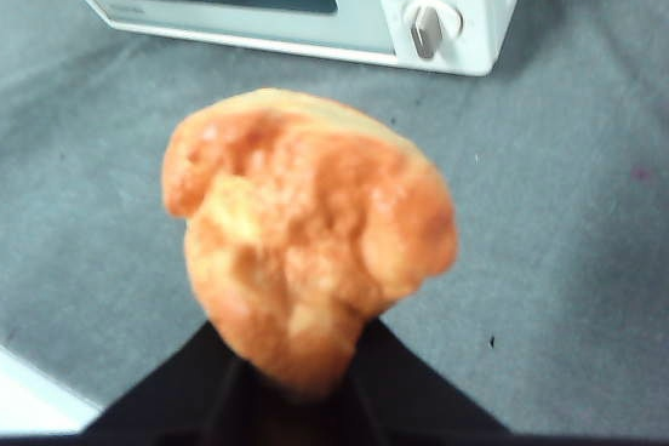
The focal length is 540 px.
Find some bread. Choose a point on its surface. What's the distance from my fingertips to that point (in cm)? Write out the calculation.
Where the fingertips would meet: at (295, 284), depth: about 12.3 cm
Bread: at (306, 228), depth: about 8.1 cm
Forward = object depth - fingertip depth = 8.1 - 12.3 = -4.2 cm
Right of the fingertips: about 0.1 cm
Down from the fingertips: about -1.8 cm
Total distance = sqrt(forward^2 + right^2 + down^2) = sqrt((-4.2)^2 + 0.1^2 + (-1.8)^2) = 4.6 cm
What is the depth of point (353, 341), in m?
0.085
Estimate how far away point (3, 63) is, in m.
0.612
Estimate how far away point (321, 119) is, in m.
0.092
